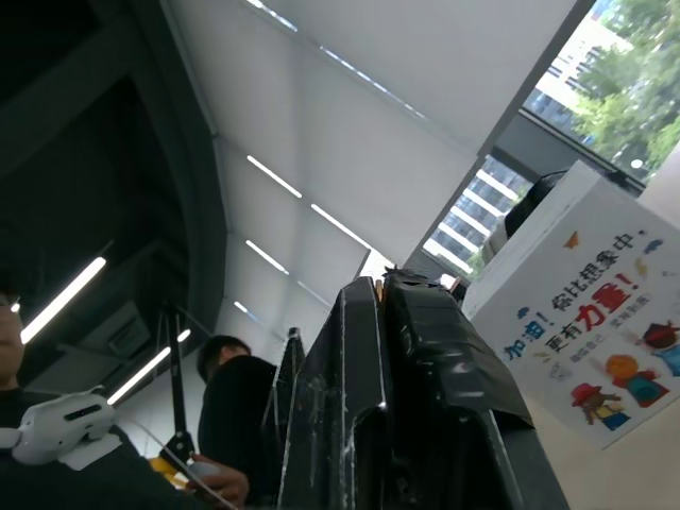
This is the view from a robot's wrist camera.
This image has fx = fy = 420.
Now determine: the spot at [505, 381] or the spot at [563, 334], which is farther from the camera?
spot at [563, 334]
Where along the depth axis is the spot at [604, 313], counting from the camera, in inches? Leave out the unit.
12.1
Estimate, in the real 3D scene, the distance from the spot at [652, 293] to the spot at [604, 313]. (in inches) Leave out the unit.
1.3
Compute the depth of the spot at [567, 217] in camera coordinates. (in inches) Leave out the unit.
11.7
